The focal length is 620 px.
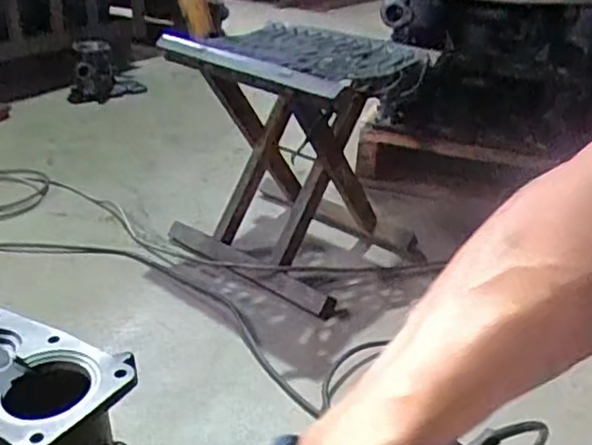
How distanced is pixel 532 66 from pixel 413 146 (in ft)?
0.78

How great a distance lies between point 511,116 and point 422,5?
26.1 cm

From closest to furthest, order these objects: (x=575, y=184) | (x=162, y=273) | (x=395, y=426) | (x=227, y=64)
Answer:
(x=395, y=426), (x=575, y=184), (x=227, y=64), (x=162, y=273)

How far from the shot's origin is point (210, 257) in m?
0.91

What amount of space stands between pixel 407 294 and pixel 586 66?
1.628ft

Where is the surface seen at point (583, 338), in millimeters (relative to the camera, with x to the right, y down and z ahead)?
(134, 54, 291)

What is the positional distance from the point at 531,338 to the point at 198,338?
54.8 cm

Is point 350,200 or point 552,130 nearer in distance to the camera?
point 350,200

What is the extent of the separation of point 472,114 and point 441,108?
0.212 feet

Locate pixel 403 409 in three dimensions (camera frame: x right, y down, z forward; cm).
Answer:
(4.4, 7.6, 25.2)

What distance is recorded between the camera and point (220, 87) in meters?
0.82

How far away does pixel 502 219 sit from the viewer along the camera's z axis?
312 millimetres

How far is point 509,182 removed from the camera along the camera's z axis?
42.86 inches

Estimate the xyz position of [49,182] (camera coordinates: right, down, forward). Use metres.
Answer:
(-0.457, -0.074, 1.157)

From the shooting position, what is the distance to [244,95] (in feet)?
2.67

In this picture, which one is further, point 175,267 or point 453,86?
point 453,86

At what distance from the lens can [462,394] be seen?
26.7cm

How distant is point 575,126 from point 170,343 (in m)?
0.76

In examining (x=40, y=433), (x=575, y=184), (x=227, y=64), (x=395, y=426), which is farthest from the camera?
(x=227, y=64)

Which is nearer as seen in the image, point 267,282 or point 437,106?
point 267,282

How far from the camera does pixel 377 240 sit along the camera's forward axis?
978mm

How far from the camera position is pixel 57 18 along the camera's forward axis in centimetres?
146.5

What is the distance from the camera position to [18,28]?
5.107 ft
